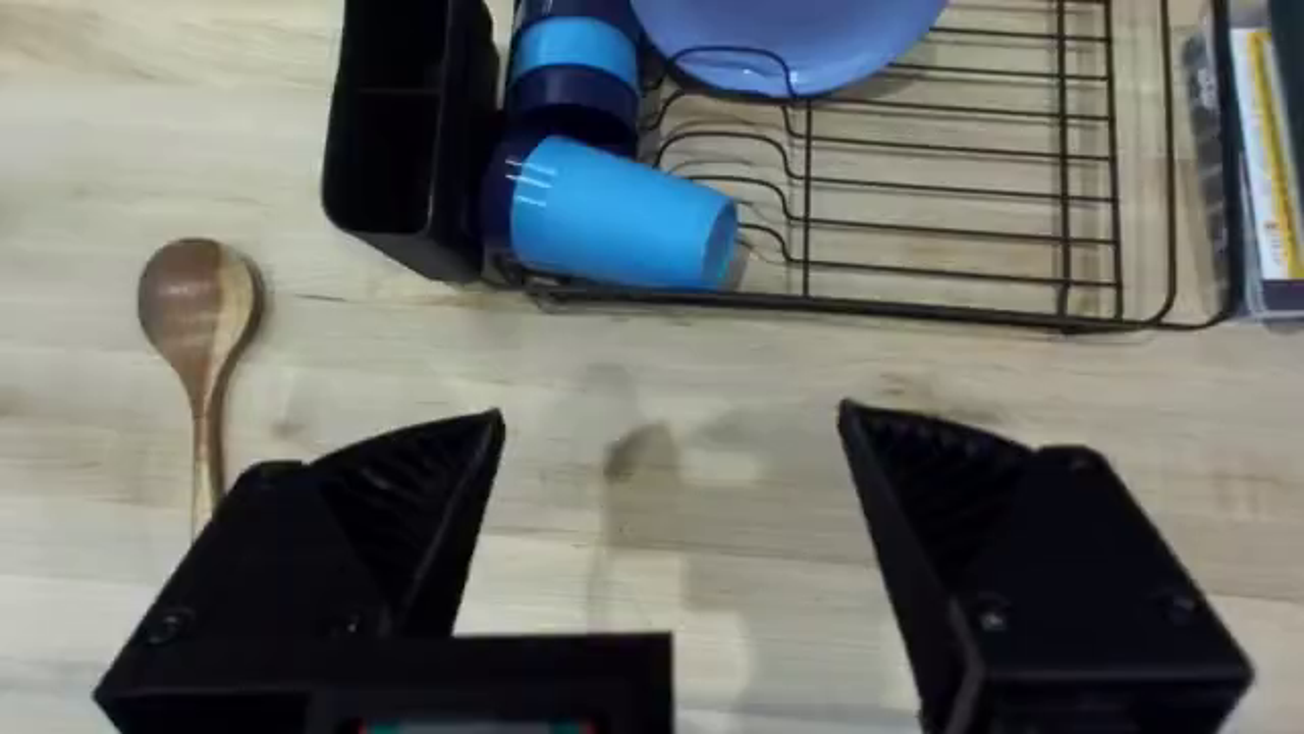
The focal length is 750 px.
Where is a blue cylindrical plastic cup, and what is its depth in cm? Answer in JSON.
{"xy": [595, 217], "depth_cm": 37.0}
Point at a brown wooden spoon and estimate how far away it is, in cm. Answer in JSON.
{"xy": [200, 288], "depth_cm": 45.6}
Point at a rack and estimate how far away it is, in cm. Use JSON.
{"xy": [962, 192], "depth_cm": 47.3}
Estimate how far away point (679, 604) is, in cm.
43.6
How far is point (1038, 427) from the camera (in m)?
0.449
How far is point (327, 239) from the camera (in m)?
0.474
